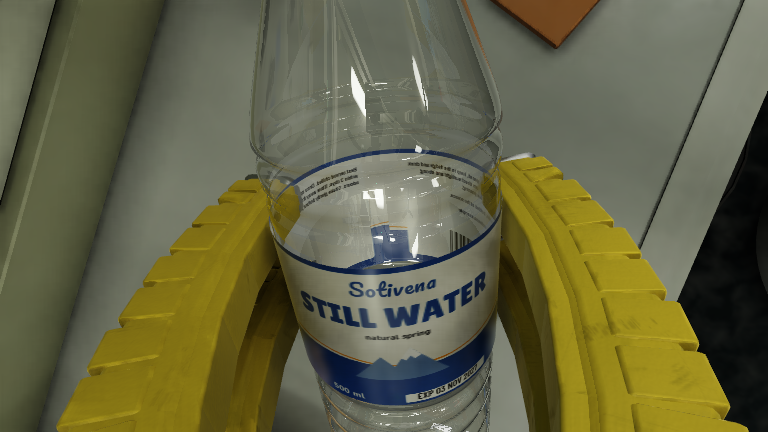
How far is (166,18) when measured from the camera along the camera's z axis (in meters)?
0.323

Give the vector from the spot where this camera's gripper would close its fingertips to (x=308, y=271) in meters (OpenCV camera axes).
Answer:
(-0.021, 0.008, -0.044)

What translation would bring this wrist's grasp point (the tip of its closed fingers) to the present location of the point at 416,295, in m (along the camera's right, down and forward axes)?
(0.005, 0.014, -0.046)

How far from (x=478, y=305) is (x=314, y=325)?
44 mm

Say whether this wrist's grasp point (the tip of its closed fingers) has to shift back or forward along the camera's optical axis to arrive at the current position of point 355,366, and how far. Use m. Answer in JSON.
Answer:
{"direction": "back", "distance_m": 0.031}

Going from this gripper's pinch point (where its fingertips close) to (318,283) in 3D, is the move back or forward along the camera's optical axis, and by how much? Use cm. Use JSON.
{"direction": "back", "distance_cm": 4.3}

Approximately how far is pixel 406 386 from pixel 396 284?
0.119 feet

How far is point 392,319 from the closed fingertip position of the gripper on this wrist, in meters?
0.048

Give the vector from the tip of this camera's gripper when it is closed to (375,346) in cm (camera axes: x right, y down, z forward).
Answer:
(-0.5, 2.8, -3.8)

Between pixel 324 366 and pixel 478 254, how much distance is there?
56 millimetres

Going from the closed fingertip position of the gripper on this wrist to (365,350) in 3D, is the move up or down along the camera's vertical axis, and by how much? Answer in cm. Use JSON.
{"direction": "down", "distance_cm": 3.0}

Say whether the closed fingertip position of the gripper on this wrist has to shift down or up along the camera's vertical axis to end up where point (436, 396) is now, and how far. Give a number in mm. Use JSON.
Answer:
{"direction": "down", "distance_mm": 46}

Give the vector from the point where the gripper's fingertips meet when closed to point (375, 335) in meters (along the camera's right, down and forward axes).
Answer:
(-0.005, 0.025, -0.040)

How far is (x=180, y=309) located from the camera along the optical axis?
0.090m

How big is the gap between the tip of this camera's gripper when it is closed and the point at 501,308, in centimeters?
4.3

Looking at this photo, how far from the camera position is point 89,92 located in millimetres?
294

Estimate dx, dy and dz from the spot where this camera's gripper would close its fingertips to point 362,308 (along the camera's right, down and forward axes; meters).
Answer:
(-0.008, 0.017, -0.044)

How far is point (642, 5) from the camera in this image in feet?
0.793

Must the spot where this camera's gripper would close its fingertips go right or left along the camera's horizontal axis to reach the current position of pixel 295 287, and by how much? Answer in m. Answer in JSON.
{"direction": "left", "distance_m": 0.026}

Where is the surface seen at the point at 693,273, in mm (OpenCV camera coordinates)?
(665, 123, 928)
